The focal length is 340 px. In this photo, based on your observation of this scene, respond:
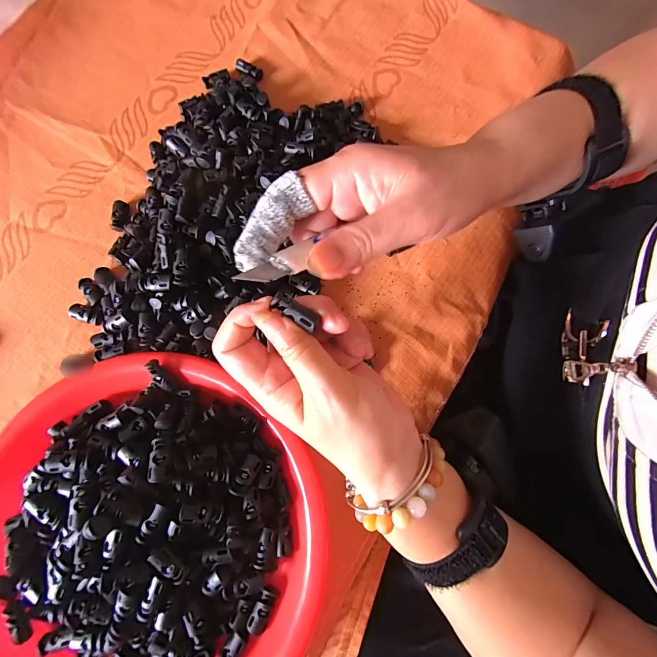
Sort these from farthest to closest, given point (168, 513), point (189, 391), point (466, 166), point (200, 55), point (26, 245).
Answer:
point (200, 55), point (26, 245), point (189, 391), point (168, 513), point (466, 166)

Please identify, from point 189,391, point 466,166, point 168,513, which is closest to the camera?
point 466,166

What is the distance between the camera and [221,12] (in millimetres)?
364

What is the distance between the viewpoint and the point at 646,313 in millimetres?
169

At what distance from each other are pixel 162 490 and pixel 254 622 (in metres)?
0.112

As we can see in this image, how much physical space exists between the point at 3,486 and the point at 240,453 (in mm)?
185

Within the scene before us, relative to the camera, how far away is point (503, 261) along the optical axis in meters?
0.304

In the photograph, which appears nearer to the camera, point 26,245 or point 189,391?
point 189,391

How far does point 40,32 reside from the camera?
36.4cm

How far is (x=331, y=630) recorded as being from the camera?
9.31 inches

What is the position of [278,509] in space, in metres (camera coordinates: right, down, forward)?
(-0.036, 0.130, 0.241)

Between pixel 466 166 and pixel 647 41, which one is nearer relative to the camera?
pixel 466 166

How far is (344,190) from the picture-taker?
0.555 ft

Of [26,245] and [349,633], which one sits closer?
[349,633]

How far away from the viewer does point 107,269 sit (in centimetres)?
30.0

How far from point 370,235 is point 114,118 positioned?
0.341 meters

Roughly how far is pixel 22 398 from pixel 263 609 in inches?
10.12

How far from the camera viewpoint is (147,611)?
0.692ft

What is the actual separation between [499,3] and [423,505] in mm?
1951

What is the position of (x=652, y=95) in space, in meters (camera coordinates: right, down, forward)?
(0.196, -0.141, 0.203)

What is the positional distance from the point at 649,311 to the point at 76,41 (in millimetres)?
562

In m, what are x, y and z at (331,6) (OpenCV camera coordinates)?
(0.004, -0.344, 0.359)

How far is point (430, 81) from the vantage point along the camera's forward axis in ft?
1.115
